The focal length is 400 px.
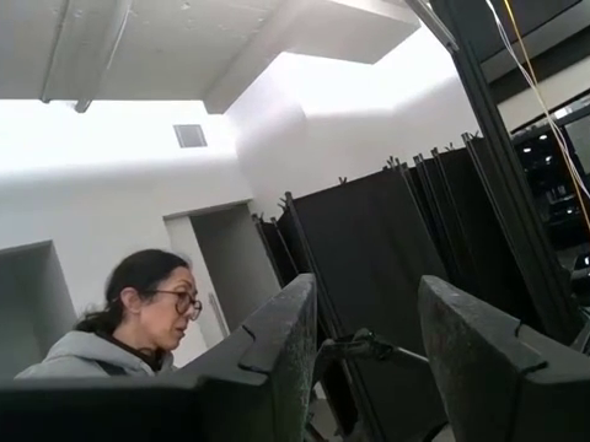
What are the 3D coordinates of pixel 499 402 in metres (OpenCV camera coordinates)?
(0.033, 0.030, 0.061)

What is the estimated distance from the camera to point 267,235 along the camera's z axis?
2914 millimetres

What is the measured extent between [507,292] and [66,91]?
3.596 m

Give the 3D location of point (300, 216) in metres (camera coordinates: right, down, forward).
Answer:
(0.043, -0.027, 2.492)

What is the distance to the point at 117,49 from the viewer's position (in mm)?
2908

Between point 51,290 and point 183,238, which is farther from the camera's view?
point 183,238

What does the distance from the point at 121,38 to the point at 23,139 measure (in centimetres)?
104.7

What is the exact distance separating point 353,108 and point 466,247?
5.175ft

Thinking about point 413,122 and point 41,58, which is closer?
point 41,58

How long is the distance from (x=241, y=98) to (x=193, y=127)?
1.730 feet

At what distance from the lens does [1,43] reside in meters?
2.585

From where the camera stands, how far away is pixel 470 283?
8.859 ft

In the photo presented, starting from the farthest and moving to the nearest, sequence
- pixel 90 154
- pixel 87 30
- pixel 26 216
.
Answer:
1. pixel 90 154
2. pixel 26 216
3. pixel 87 30

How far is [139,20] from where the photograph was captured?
271.9cm

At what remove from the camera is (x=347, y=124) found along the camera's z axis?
11.216 ft

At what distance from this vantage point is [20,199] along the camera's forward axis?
296.6 cm

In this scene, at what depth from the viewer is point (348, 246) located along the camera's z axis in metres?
2.521
